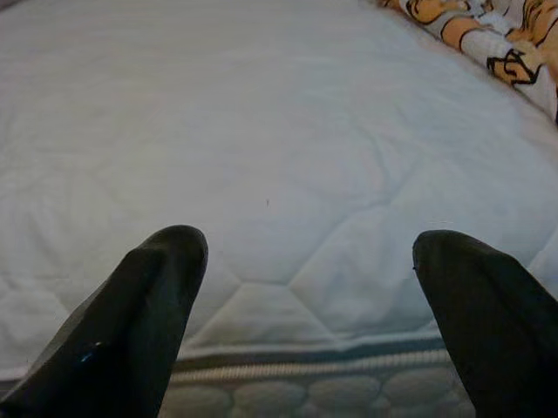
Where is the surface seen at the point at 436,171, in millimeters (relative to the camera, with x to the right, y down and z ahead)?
(148, -40, 345)

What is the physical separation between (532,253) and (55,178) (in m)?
0.443

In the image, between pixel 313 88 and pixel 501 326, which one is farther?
pixel 313 88

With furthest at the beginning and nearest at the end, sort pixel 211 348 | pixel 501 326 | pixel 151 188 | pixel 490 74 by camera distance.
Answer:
1. pixel 490 74
2. pixel 151 188
3. pixel 211 348
4. pixel 501 326

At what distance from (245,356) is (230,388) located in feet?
0.155

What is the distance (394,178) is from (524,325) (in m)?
0.291

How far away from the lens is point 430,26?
613 mm

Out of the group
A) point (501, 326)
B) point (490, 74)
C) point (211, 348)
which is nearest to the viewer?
point (501, 326)

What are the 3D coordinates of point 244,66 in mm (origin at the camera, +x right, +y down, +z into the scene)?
(-61, -227, 549)

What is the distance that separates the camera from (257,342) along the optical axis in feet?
0.934

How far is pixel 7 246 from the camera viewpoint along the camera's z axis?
300mm

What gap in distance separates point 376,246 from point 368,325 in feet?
0.212

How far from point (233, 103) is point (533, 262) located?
14.43 inches

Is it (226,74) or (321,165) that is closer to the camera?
(321,165)

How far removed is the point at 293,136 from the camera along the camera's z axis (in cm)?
39.6

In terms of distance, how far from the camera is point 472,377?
77 mm

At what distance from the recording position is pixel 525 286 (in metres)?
0.067

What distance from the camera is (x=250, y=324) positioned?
0.282 meters

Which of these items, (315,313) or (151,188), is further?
(151,188)

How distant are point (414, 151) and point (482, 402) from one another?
1.063 feet

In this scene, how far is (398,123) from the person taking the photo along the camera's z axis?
407 millimetres

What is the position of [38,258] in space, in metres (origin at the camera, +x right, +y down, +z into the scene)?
(-0.204, 0.038, 0.294)

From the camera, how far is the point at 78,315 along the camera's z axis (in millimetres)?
62
